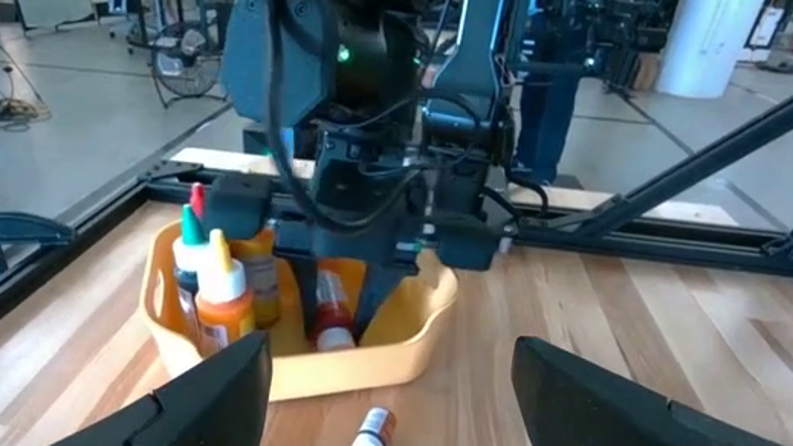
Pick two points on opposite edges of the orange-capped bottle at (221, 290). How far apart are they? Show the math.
True span ~ 2.9 cm
Opposite edges: (197, 293), (248, 288)
Span in the image = sqrt((248 - 197)**2 + (293 - 288)**2) = 51 px
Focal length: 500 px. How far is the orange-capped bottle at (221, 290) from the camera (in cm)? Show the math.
Distance = focal length * true span / span in the image = 500 * 2.9 / 51 = 28.4 cm
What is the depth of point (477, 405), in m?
0.345
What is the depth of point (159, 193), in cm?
58.1
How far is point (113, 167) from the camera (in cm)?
283.0
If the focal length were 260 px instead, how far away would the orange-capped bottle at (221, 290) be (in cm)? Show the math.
Distance = focal length * true span / span in the image = 260 * 2.9 / 51 = 14.8 cm
